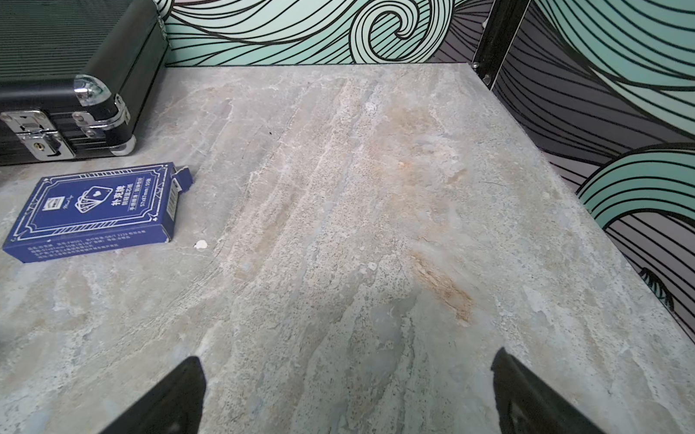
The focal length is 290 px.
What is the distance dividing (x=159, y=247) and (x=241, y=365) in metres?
0.102

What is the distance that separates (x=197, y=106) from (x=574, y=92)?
431 mm

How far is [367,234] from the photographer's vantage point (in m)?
0.226

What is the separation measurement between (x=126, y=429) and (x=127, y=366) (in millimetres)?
122

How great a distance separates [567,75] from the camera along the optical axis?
35.0 centimetres

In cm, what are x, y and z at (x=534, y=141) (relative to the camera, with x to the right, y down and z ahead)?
(25.6, -9.8, 40.3)

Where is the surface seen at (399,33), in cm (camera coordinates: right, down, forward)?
(7.4, -24.6, 41.3)

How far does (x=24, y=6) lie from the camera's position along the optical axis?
10.82 inches

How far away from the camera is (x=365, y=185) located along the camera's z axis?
25.7cm

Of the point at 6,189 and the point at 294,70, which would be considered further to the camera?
the point at 294,70

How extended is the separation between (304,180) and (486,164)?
176 millimetres

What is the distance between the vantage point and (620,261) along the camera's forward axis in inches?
9.00

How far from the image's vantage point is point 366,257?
21.4 centimetres

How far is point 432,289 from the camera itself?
0.202 meters

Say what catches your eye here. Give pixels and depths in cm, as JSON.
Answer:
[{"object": "navy card box", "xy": [94, 209], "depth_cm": 19.5}]

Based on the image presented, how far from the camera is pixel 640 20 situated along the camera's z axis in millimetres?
275

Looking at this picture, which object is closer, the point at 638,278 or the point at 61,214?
the point at 61,214
